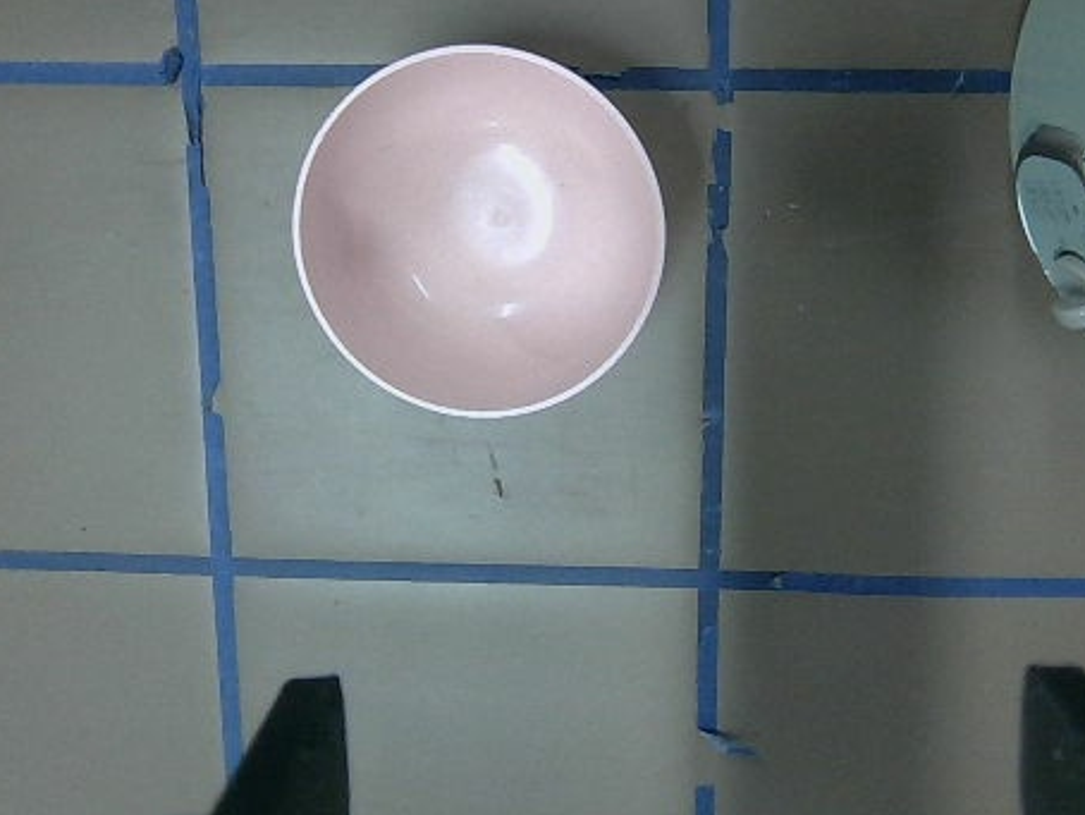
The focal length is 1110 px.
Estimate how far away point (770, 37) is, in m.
0.49
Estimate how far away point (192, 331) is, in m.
0.53
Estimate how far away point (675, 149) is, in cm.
49.8
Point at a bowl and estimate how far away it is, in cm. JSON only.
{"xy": [479, 235], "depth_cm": 50.4}
